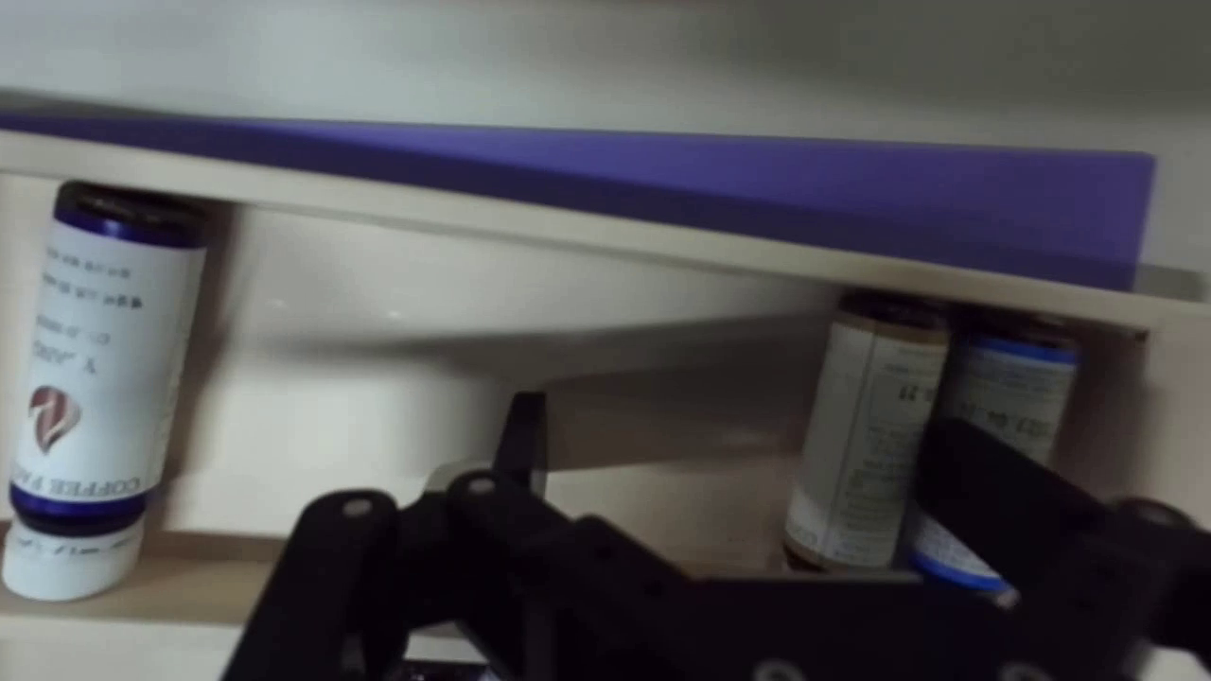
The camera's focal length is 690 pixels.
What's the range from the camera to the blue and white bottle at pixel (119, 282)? around 122mm
